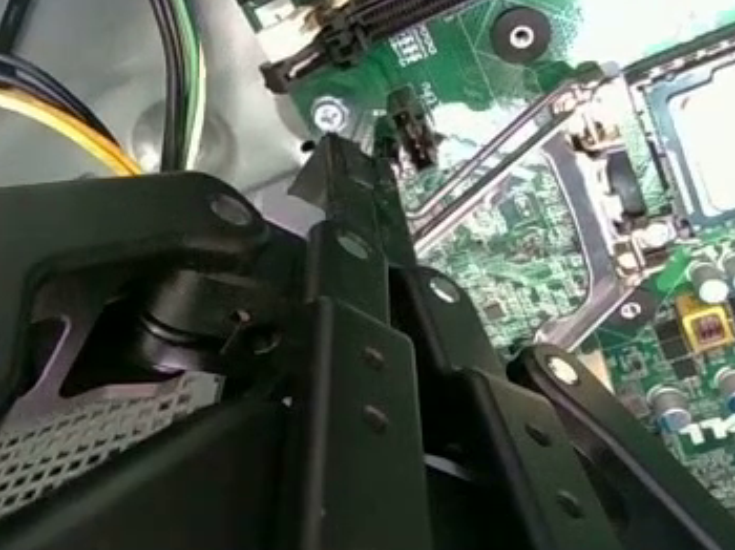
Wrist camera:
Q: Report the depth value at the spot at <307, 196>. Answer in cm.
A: 14 centimetres
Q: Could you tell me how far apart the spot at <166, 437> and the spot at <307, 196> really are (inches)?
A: 3 inches
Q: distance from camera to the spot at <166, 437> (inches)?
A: 3 inches
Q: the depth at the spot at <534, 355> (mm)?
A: 125 millimetres
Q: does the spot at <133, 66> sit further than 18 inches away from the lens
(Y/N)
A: N
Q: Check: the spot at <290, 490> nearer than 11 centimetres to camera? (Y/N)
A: Y
